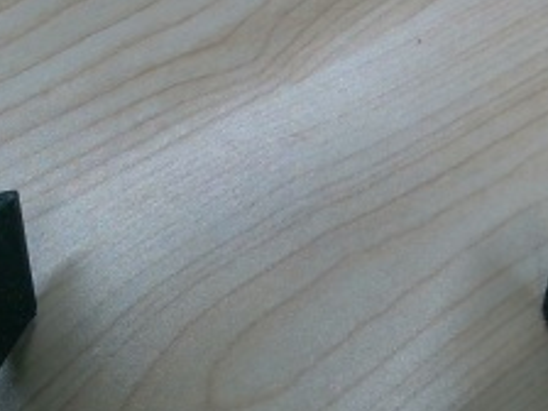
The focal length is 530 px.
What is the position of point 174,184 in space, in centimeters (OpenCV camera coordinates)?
(-2.0, -0.4, 10.4)

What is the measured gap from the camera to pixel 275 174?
0.106 m

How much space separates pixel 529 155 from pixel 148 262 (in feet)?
0.262

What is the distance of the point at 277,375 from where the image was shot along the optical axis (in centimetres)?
9.0

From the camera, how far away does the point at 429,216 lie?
104mm

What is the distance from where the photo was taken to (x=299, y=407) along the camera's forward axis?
3.48 inches

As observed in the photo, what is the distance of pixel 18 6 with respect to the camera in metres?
0.121

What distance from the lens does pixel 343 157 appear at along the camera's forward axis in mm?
109

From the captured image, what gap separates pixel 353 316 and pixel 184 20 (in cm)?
7.6

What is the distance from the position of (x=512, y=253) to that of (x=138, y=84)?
8.3 centimetres

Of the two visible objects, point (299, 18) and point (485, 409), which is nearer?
point (485, 409)

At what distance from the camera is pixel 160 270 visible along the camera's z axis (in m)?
0.097

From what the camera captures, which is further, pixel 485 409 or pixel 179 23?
pixel 179 23

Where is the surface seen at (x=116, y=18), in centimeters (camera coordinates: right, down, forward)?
(-3.7, -4.3, 12.1)

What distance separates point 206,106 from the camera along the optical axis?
0.112 metres

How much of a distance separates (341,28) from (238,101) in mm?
31

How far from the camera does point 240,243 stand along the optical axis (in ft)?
0.328

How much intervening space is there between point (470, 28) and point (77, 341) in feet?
0.355

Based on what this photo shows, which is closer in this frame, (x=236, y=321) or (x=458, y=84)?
(x=236, y=321)

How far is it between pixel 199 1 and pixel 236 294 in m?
0.071

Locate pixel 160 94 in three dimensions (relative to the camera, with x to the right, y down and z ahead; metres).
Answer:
(-0.024, -0.024, 0.113)
